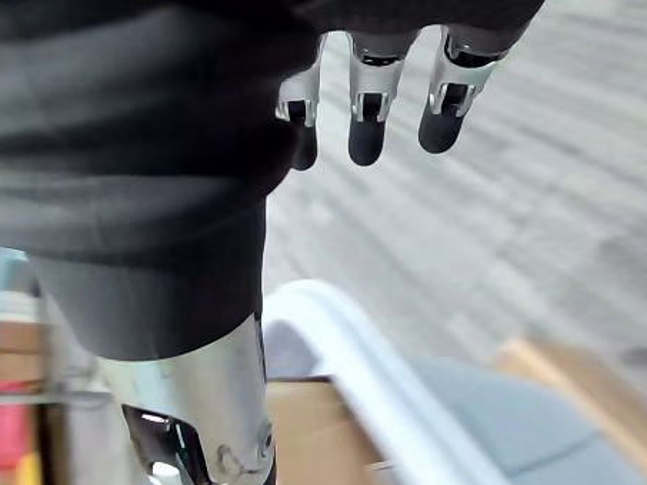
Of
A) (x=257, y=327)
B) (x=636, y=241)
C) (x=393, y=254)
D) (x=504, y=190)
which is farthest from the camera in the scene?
(x=393, y=254)

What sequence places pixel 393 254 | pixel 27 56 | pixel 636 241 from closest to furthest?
pixel 27 56
pixel 636 241
pixel 393 254

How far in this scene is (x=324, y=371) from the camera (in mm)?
225

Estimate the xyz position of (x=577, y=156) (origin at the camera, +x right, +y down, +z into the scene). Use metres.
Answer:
(0.359, -0.121, 0.634)

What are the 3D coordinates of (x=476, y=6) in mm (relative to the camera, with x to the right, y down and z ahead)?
(24, -36, 69)

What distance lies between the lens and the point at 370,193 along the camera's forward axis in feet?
3.00

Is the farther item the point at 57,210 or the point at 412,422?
the point at 412,422

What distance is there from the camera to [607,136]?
24.06 inches

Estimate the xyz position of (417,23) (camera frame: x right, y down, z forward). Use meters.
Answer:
(0.014, -0.034, 0.069)

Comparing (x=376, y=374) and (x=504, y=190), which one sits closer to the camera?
(x=376, y=374)

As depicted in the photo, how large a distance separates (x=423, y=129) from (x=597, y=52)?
24.12 inches

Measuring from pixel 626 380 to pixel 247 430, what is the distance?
0.63 m

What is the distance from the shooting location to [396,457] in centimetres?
18.2

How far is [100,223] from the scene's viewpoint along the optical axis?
1.77 inches

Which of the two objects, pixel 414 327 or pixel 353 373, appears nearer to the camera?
pixel 353 373

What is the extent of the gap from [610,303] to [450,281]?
0.23 metres

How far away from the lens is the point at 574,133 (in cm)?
64.2

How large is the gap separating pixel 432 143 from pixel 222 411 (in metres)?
0.15

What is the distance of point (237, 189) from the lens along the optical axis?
51mm

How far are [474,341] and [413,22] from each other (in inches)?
27.63

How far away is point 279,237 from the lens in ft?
3.74

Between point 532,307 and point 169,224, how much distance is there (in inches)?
27.10

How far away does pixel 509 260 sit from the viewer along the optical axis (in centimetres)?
68.1
